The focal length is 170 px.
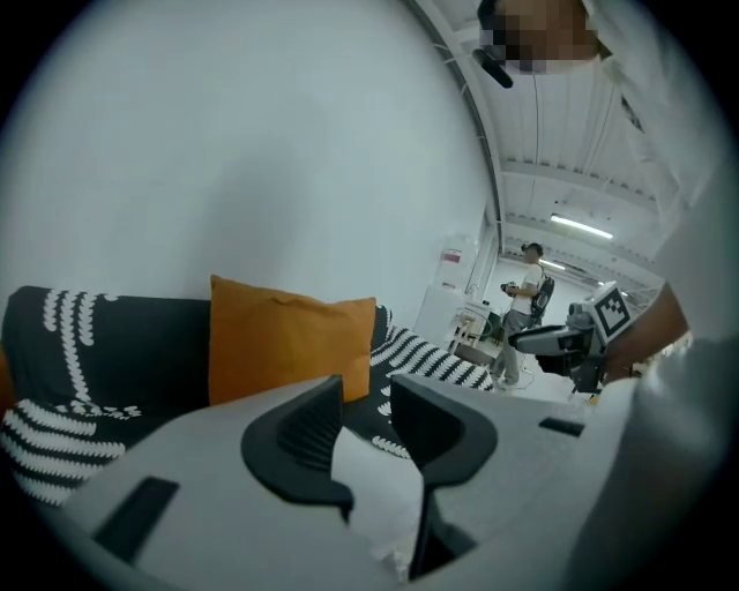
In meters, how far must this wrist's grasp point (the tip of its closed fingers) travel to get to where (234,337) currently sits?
0.40

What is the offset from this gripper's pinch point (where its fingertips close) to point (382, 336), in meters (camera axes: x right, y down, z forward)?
(0.071, 0.198, 0.824)

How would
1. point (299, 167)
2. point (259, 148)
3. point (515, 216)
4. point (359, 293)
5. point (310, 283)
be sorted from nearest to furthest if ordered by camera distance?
point (259, 148) < point (299, 167) < point (310, 283) < point (359, 293) < point (515, 216)

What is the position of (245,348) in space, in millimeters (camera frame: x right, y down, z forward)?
(-291, 135, 347)

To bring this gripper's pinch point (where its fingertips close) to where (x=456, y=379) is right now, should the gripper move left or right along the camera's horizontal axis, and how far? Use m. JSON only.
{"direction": "right", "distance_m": 0.390}

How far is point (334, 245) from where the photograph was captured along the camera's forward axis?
66.1 cm

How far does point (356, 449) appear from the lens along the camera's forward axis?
1.200ft

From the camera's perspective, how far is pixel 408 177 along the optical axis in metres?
0.83

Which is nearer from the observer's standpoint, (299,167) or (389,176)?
(299,167)

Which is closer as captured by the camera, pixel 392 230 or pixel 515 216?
pixel 392 230

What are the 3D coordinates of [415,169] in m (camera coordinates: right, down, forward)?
(0.266, -0.697, 0.847)

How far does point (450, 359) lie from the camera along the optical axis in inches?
29.91

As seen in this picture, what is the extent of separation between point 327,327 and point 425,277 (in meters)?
1.06

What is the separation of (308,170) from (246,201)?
0.23m

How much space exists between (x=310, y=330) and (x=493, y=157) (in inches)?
112.98

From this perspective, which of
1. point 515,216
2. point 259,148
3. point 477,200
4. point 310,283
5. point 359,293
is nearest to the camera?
point 259,148

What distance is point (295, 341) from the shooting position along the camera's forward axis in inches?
16.66

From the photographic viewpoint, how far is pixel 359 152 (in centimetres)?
58.6

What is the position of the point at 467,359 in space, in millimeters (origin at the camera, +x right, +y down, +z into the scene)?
(734, 511, 1135)

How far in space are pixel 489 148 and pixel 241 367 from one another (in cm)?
296.2

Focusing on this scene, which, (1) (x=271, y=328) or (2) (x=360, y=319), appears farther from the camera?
(2) (x=360, y=319)

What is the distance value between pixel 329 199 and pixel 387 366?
80.5 centimetres

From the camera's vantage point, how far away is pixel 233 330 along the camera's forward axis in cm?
33.7

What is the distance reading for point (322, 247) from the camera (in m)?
0.63

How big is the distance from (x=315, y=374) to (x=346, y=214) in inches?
23.04

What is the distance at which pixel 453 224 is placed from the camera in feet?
4.79

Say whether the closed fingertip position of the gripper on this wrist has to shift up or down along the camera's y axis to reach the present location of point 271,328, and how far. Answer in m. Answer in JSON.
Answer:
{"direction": "down", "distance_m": 0.039}
